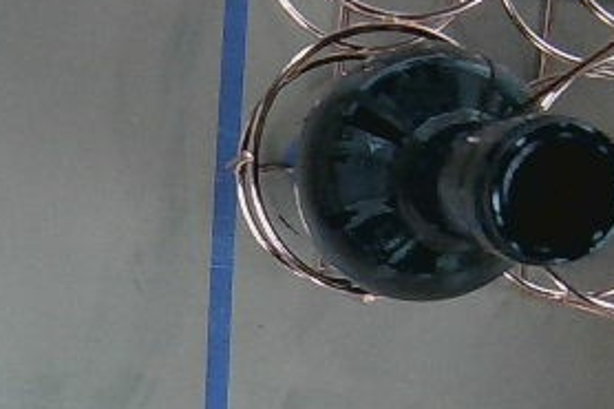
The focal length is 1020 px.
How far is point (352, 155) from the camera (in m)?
0.269
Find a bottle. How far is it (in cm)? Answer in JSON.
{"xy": [436, 182], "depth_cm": 22.5}
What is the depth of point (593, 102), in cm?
43.3
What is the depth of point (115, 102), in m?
0.431
